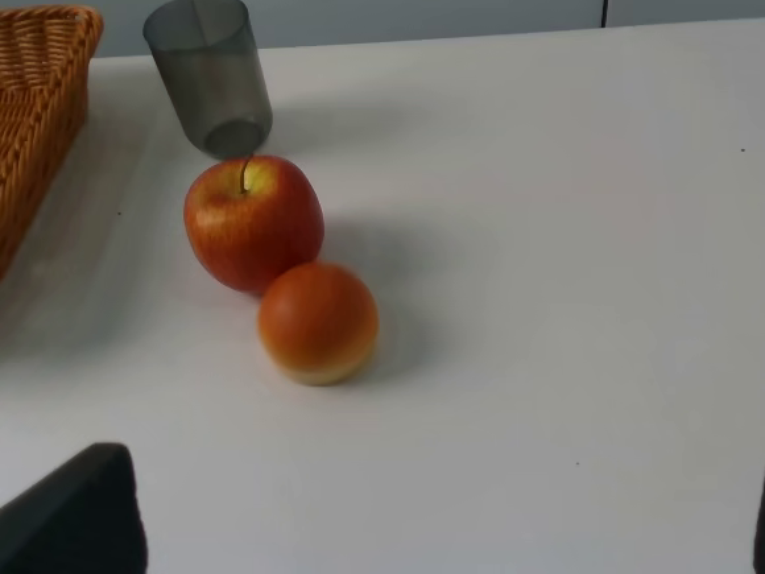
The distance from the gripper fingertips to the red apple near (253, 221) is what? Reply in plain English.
The fingertips are 0.333 metres from the red apple near (253, 221).

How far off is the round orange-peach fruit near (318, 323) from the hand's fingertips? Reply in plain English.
Looks like 0.294 metres.

